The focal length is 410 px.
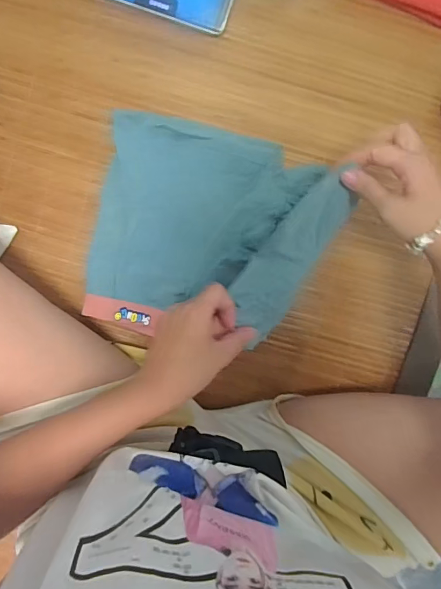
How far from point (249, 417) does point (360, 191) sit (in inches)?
11.24

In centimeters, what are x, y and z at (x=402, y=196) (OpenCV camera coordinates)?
(15.5, -8.5, 37.2)

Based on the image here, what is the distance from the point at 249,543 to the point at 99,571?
96 mm

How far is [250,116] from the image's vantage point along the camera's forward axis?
0.50 m

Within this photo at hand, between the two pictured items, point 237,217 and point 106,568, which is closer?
point 106,568

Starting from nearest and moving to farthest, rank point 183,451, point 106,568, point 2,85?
1. point 106,568
2. point 183,451
3. point 2,85

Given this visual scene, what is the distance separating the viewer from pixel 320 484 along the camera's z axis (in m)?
0.46

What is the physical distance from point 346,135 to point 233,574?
0.46 meters

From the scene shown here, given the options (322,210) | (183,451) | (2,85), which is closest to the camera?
(183,451)

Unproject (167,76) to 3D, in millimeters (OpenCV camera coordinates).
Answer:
(-66, -265, 487)

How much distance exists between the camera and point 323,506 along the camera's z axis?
0.44 metres

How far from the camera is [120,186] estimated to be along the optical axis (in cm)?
48.7

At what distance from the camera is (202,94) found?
1.617 ft

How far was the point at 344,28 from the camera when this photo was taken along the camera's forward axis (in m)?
0.50

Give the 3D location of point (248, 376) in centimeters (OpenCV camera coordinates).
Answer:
(3.3, 10.5, 54.3)

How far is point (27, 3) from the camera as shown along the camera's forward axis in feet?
1.54

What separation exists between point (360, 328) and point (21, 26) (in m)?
0.57

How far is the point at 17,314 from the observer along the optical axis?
1.292ft

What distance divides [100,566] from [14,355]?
220mm

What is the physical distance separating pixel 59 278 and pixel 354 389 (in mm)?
410

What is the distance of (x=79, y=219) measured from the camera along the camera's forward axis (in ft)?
1.64

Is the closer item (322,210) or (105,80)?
(322,210)

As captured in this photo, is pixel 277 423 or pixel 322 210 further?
pixel 277 423
